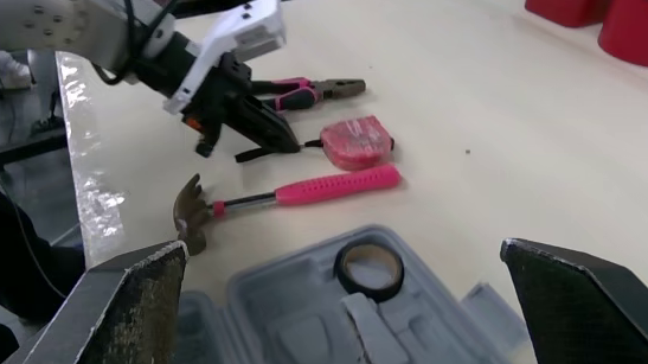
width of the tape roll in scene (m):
0.045
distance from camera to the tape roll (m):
0.308
